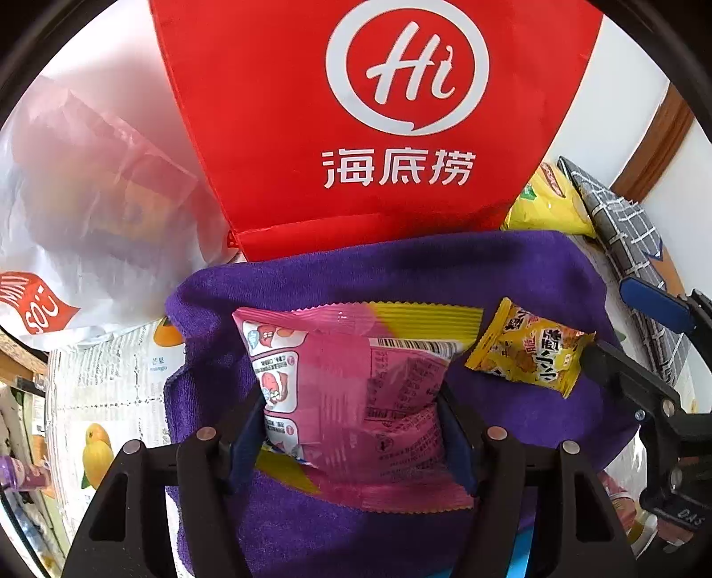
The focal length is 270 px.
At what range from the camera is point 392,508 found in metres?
0.086

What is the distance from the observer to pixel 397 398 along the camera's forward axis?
84 mm

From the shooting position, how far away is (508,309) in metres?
0.189

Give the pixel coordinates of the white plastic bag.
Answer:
[88, 200]

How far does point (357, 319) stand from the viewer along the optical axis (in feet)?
0.349

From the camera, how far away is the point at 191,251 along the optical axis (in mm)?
174

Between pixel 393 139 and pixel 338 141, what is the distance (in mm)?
30

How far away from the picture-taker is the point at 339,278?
0.191 metres

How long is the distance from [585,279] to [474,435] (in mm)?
224

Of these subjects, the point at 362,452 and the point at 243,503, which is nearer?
the point at 362,452

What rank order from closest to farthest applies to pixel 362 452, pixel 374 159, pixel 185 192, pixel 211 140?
pixel 362 452 → pixel 211 140 → pixel 374 159 → pixel 185 192

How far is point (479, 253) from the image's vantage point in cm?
19.7

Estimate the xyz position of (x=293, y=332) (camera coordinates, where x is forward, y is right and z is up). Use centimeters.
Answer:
(9.3, -2.0, -0.8)

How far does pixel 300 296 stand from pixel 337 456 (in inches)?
5.14

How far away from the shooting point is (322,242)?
0.191 meters

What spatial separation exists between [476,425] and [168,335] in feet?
0.710

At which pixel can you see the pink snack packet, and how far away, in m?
(356, 391), 0.080 m

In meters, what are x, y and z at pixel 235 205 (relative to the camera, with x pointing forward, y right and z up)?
(0.148, -0.070, 0.063)

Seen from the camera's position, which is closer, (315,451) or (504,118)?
(315,451)
